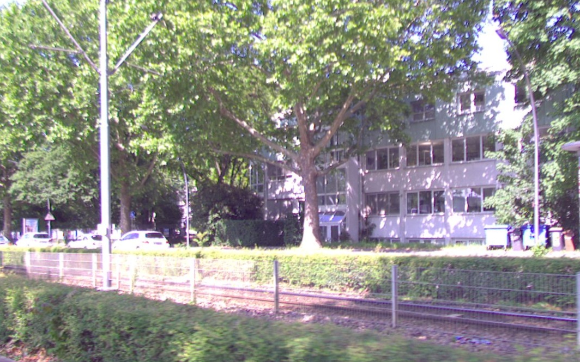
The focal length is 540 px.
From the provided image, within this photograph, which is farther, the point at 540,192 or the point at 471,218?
the point at 471,218

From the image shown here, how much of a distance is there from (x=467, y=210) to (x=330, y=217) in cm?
1050

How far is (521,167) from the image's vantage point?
89.4 feet

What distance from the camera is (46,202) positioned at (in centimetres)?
6390

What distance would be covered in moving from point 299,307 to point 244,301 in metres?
1.87

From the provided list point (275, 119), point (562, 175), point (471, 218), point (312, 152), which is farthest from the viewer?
point (275, 119)

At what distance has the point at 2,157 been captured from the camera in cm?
6581

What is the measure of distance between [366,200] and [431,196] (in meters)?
5.89

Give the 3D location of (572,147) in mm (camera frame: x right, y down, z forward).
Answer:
(11121, -1309, 20609)

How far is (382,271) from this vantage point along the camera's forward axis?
11.5 m

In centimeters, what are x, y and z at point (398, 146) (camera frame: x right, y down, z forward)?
(794, -243, 3927)

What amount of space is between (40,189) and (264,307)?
173ft

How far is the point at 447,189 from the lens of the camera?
1425 inches

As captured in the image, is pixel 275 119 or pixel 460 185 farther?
pixel 275 119

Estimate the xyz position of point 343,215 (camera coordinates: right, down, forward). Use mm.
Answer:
(4031, 2510, 40226)

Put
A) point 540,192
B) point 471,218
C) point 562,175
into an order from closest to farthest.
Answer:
point 562,175 < point 540,192 < point 471,218

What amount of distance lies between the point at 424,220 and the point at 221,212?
14892 millimetres

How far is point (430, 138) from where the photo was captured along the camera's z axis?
37.4 m

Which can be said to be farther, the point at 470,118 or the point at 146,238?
the point at 470,118

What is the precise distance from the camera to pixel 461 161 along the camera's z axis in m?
35.5

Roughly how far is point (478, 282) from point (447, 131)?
91.8 feet

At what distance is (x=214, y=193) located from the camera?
136 feet

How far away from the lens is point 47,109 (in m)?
39.8
